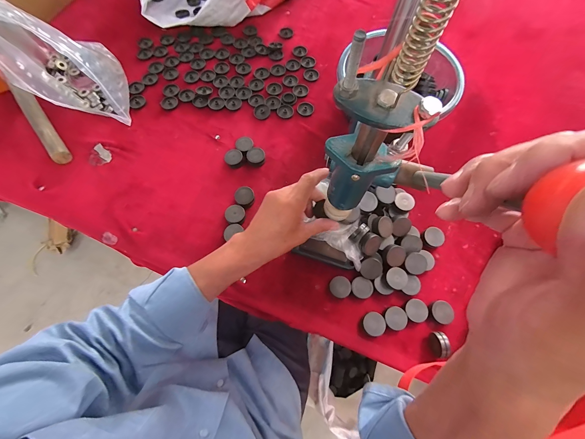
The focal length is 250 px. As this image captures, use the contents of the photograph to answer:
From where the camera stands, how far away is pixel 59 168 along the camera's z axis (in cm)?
46.2

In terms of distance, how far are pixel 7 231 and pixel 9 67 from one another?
1318 mm

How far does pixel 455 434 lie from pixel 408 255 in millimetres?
246

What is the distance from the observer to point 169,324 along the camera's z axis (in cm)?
30.8

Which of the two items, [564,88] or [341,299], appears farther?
[564,88]

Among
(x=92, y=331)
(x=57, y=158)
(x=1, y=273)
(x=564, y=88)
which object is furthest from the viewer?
(x=1, y=273)

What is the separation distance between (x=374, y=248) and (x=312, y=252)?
0.094 m

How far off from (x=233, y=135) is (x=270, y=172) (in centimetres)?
11.2

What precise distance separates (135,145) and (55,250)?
1.041m

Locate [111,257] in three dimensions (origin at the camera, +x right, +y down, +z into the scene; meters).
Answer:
(-0.825, 0.172, 1.137)

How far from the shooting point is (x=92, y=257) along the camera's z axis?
113.6 cm

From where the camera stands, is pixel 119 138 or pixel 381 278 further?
pixel 119 138

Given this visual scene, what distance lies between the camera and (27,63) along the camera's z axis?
1.366 ft

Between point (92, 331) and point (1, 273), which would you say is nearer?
point (92, 331)

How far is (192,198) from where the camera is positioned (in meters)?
0.441

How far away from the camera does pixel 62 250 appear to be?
3.704 feet

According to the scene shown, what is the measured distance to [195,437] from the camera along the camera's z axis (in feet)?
1.034

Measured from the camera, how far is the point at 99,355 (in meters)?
0.276

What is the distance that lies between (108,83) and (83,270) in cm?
99.8

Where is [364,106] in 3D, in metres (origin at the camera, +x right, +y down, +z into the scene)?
(0.052, -0.080, 0.177)

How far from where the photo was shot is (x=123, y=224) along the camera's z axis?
0.427 metres

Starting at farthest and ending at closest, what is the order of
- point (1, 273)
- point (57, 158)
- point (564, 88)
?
point (1, 273)
point (564, 88)
point (57, 158)

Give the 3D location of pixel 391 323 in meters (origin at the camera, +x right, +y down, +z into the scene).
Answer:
(0.148, 0.154, 0.369)
